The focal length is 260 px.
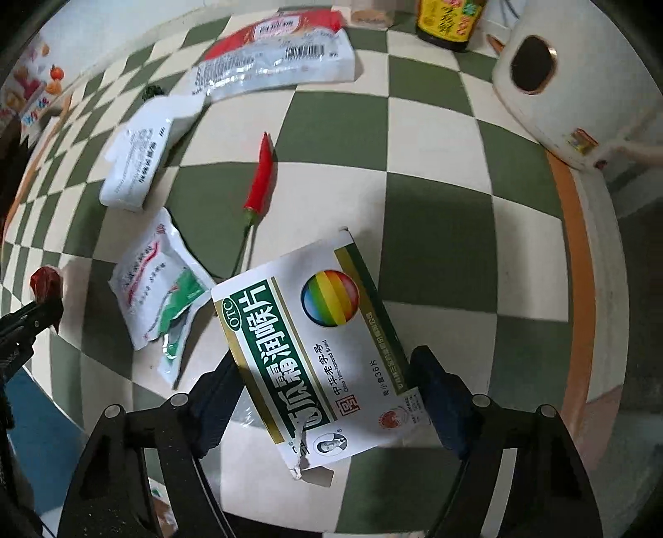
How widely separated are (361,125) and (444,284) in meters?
0.107

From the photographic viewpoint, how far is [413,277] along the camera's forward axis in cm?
12.0

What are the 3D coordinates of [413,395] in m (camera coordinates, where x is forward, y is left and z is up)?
(0.095, -0.034, -0.047)

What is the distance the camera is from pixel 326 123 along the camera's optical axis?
13.8 cm

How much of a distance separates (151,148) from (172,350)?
0.154 m

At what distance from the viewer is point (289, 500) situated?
0.331ft

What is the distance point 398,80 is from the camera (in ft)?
0.474

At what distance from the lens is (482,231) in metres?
0.124

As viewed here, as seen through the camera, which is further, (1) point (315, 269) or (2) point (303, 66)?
(2) point (303, 66)

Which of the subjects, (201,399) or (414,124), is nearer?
(201,399)

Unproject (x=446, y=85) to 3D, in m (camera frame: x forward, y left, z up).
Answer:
(0.143, -0.092, 0.156)

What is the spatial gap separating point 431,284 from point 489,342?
0.046 m

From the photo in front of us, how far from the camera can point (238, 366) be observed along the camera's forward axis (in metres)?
0.094

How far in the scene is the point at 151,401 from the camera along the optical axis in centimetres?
11.2

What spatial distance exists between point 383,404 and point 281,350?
4.7cm

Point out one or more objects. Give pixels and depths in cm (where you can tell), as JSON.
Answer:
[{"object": "lozenge box", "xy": [314, 352], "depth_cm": 9.7}, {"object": "sauce bottle", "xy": [449, 18]}]

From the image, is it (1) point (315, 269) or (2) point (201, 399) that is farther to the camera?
(1) point (315, 269)

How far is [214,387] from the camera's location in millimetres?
76
